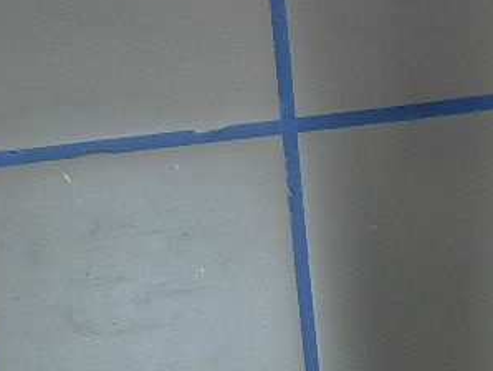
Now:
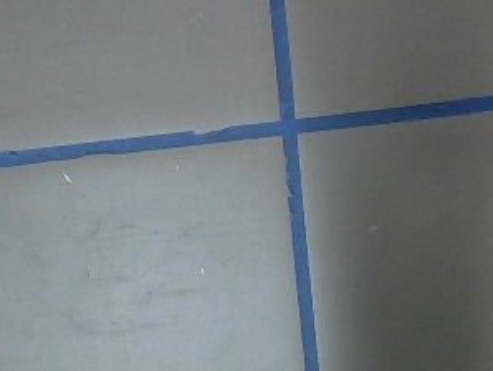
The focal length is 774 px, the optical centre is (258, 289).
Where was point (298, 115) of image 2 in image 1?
[298, 113]
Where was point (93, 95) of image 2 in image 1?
[92, 94]
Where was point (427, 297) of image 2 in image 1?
[427, 296]
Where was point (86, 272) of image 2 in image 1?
[86, 271]
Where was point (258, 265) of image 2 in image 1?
[258, 265]
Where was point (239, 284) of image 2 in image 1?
[238, 283]
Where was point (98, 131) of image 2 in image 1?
[97, 130]
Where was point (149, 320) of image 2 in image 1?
[149, 319]
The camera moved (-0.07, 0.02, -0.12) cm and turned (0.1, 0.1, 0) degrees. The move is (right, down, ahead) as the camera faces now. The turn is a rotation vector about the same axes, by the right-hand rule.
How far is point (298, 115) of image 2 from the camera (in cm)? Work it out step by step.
In image 1: (298, 113)
Lens distortion: small
With the camera's turn undone = (298, 113) rotated by (-0.1, -0.1, 0) degrees = (297, 114)
Disparity in x = 297 - 298 = -1 px, too small to triangulate
Depth by eye ≈ 51.1 cm
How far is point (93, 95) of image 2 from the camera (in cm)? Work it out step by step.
In image 1: (92, 94)
Lens distortion: small
With the camera's turn undone = (92, 94) rotated by (-0.1, -0.1, 0) degrees = (91, 95)
Disparity in x = 91 - 93 = -2 px, too small to triangulate
Depth by eye ≈ 51.3 cm
